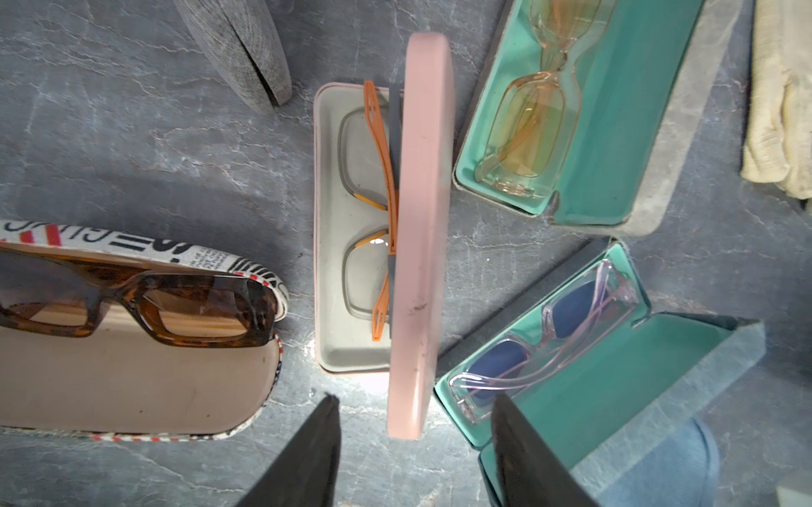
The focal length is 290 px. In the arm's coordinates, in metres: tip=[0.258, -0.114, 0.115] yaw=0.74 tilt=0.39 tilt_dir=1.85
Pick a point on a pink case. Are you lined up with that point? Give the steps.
Pink case: at (421, 220)
Where the gripper would land: (398, 372)
Offset right in the picture ~ 0.009 m
Offset up in the picture ~ 0.059 m
Picture right, in the arm's axes = (cos(yaw), sin(yaw)) = (cos(0.74), sin(0.74)) = (0.738, 0.674)
Picture up, in the arm's axes = (-sin(yaw), cos(yaw)) = (-0.674, 0.738)
Move = offset right * picture right + offset up * picture up = 0.009 * (0.738, 0.674) + 0.059 * (-0.674, 0.738) = (-0.033, 0.050) m
New position = tip + move = (0.258, -0.114) + (-0.033, 0.050) = (0.225, -0.064) m
Distance to move = sqrt((-0.033)**2 + 0.050**2) = 0.060 m
Lined up (within 0.02 m)? 0.060 >= 0.02, so no
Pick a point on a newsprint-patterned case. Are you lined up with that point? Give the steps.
Newsprint-patterned case: at (132, 385)
Where the gripper would land: (398, 372)
Offset right in the picture ~ -0.134 m
Offset up in the picture ~ -0.022 m
Picture right, in the arm's axes = (cos(yaw), sin(yaw)) = (cos(0.74), sin(0.74)) = (0.738, 0.674)
Picture up, in the arm's axes = (-sin(yaw), cos(yaw)) = (-0.674, 0.738)
Move = offset right * picture right + offset up * picture up = -0.134 * (0.738, 0.674) + (-0.022) * (-0.674, 0.738) = (-0.084, -0.107) m
New position = tip + move = (0.258, -0.114) + (-0.084, -0.107) = (0.174, -0.221) m
Distance to move = sqrt((-0.084)**2 + (-0.107)**2) = 0.136 m
Lined up (within 0.02 m)? 0.136 >= 0.02, so no
